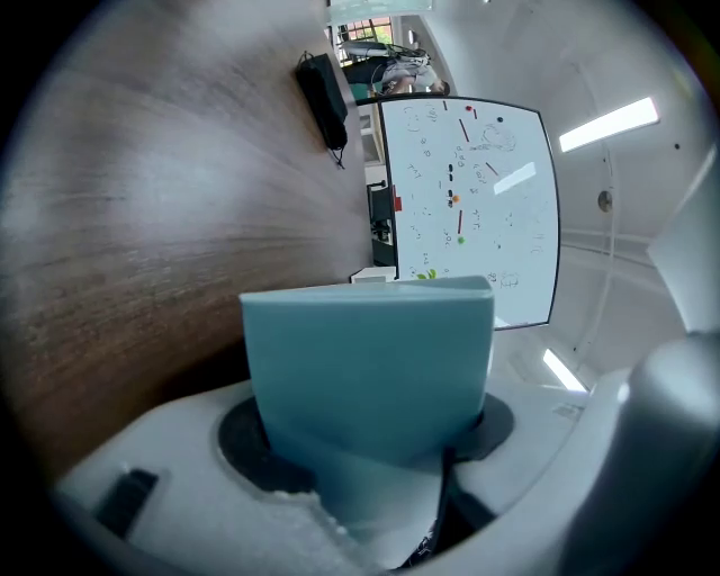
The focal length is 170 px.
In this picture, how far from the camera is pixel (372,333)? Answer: 2.2 in
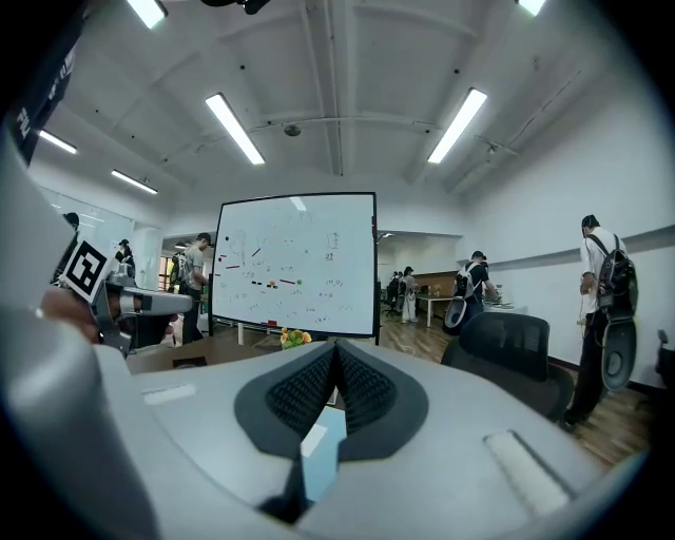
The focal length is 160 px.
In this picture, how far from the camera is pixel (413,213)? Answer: 120.5 in
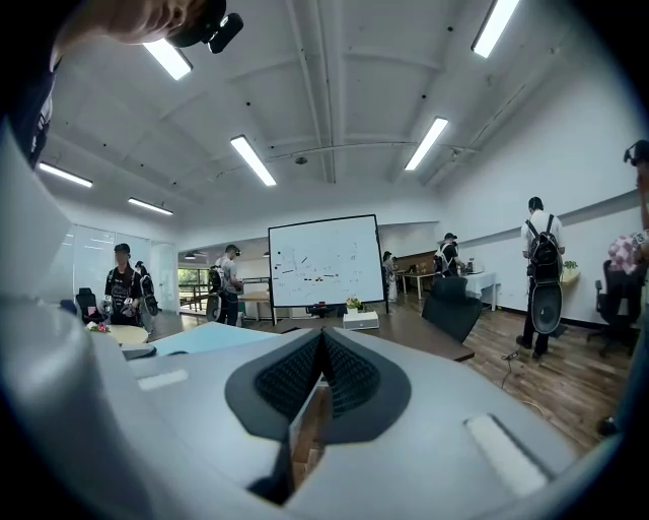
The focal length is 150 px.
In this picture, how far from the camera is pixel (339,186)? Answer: 148.4 in
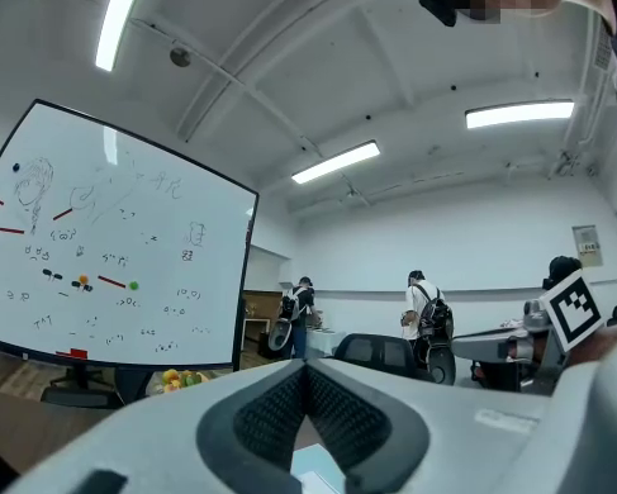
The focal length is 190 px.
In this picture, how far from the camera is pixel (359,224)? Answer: 143.7 in
